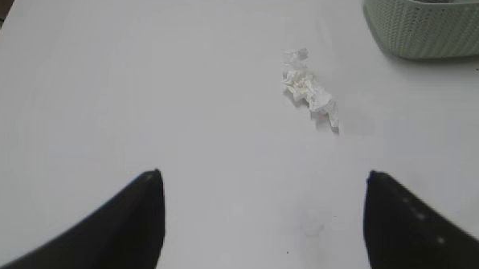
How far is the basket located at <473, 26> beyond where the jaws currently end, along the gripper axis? Approximately 30.3 cm.
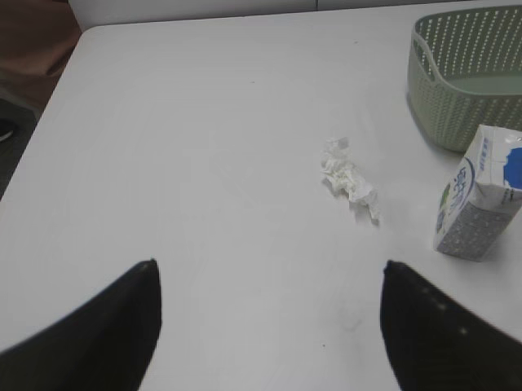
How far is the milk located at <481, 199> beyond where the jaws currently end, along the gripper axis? Approximately 17.9 cm.
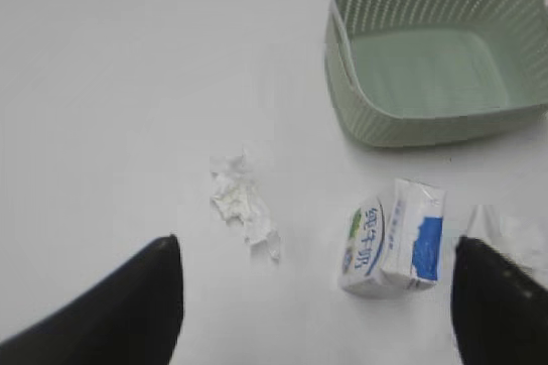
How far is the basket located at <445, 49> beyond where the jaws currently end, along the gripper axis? Approximately 41.8 cm.
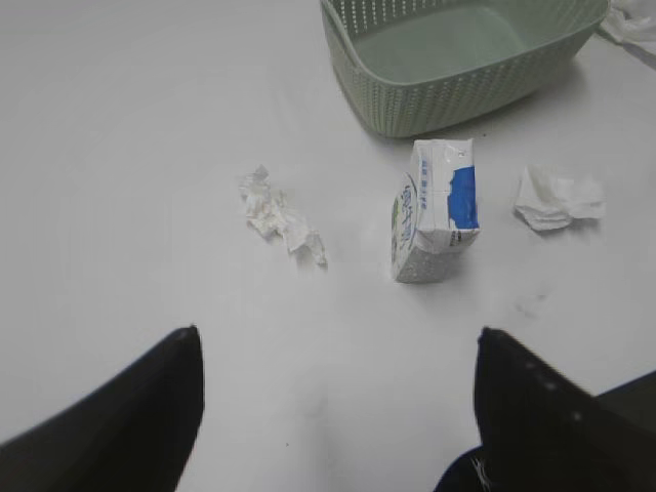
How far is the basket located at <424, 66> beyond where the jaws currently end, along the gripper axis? Approximately 39.6 cm.
